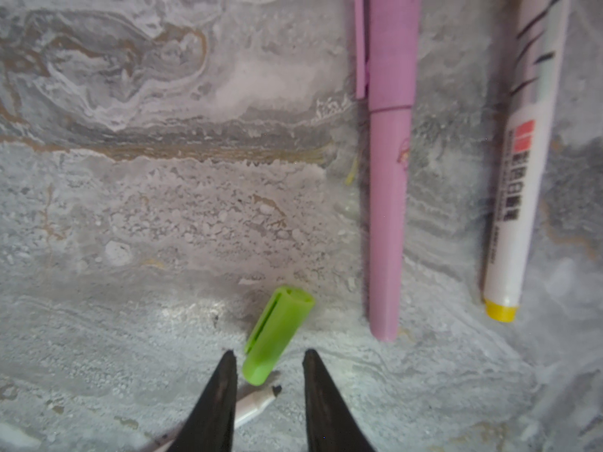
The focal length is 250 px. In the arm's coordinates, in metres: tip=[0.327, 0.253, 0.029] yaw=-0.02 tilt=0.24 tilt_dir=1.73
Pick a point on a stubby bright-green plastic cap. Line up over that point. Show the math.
Stubby bright-green plastic cap: pixel (274, 332)
Where the gripper would land: (266, 353)
Gap right in the picture ≈ 0.003 m
Gap up in the picture ≈ 0.009 m
Picture right, in the arm's axes = (cos(yaw), sin(yaw)) = (cos(-0.02), sin(-0.02)) = (1.000, -0.020)
Picture up, in the arm's axes = (-sin(yaw), cos(yaw)) = (0.020, 1.000)
Move = gap right · picture right + gap up · picture up = 0.003 · (1.000, -0.020) + 0.009 · (0.020, 1.000) = (0.003, 0.009) m
New position = tip + move = (0.327, 0.253) + (0.003, 0.009) = (0.330, 0.262) m
Length of the move = √(0.003² + 0.009²) = 0.009 m
Lined up already (within 0.02 m)? 0.009 < 0.02, so yes
